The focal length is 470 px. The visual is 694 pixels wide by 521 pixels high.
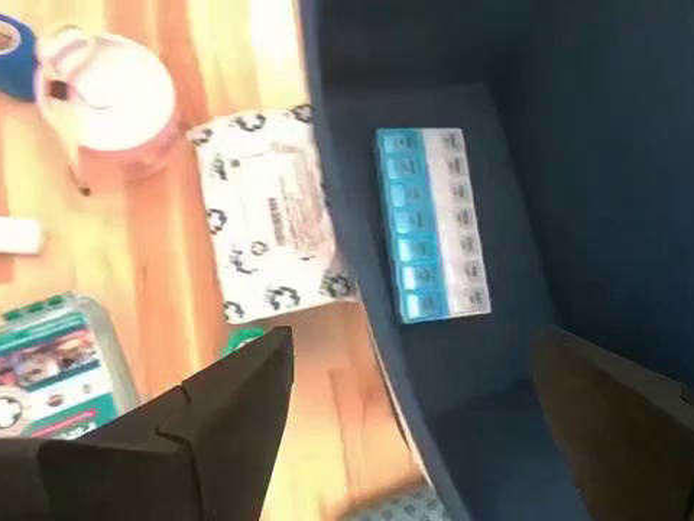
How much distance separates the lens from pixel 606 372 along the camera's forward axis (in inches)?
3.01

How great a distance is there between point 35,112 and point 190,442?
458 millimetres

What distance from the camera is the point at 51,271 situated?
0.396 meters

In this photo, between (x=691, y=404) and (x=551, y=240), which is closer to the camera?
(x=691, y=404)

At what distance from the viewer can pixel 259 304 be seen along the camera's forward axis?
388mm

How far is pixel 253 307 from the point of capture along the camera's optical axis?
38.8 cm

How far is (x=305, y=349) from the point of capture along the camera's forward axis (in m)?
0.438

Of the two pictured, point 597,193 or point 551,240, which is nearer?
point 597,193

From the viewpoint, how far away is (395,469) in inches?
17.32

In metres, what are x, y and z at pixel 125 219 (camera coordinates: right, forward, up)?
(-0.193, 0.417, 0.036)

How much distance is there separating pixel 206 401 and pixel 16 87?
440mm

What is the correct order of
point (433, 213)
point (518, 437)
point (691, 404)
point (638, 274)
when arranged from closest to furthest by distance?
point (691, 404) < point (518, 437) < point (638, 274) < point (433, 213)

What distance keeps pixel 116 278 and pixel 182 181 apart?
103mm

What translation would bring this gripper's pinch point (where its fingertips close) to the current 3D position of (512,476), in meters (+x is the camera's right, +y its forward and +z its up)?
(0.082, 0.162, -0.109)

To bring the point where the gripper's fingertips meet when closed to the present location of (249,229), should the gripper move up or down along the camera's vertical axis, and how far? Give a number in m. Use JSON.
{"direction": "up", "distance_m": 0.045}

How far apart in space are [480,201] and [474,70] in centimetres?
13.8

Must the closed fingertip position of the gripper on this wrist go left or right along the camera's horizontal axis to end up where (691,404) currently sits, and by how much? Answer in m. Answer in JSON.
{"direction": "right", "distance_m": 0.034}

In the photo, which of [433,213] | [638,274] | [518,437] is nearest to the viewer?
[518,437]

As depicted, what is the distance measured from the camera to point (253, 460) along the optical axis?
0.081m

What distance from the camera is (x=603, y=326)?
42.9 centimetres

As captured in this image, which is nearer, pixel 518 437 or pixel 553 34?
pixel 518 437

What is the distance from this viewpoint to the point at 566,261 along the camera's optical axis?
18.16 inches

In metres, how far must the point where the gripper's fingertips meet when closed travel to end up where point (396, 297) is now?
0.324

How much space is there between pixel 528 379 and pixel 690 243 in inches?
7.97

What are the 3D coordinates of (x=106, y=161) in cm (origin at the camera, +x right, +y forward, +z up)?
(-17.7, 35.2, 7.3)

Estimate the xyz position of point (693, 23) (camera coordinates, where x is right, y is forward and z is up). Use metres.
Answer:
(0.237, 0.308, 0.162)

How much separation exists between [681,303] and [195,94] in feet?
1.501
